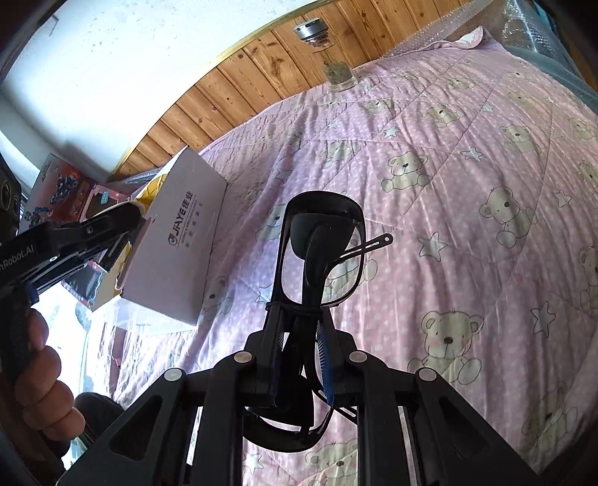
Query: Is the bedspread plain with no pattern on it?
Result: No, it's printed with teddy bears and stars.
Query: Which of the point at (330,127) and the box seen at (179,243) is at the front, depth-wise?
Result: box seen at (179,243)
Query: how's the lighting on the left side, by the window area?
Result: Bright, somewhat washed out
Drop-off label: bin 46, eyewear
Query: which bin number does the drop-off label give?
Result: Bin 46
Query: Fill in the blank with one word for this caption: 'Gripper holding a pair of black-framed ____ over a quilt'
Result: Glasses
Query: Please tell me the depth of the point at (195,139) as seen from the camera. Report lengths in centimetres. Digits only.
Result: 66.2
